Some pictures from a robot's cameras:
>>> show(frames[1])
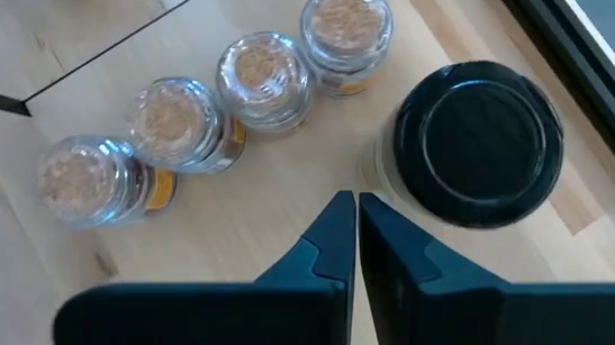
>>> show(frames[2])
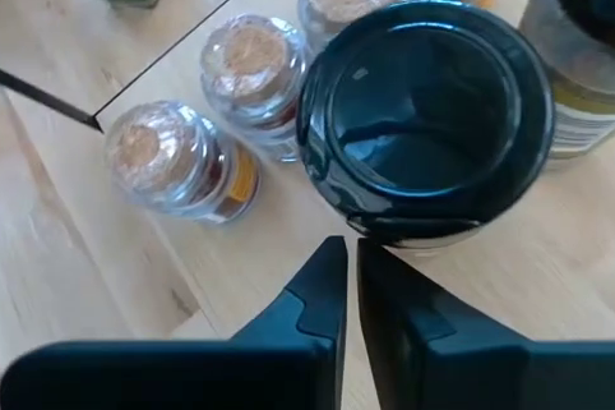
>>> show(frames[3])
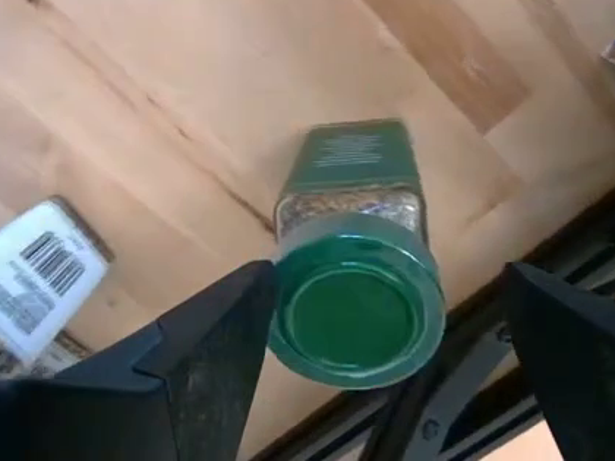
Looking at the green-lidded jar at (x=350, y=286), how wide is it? about 37 mm
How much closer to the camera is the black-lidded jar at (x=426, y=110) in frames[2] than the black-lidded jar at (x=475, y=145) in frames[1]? 22 mm
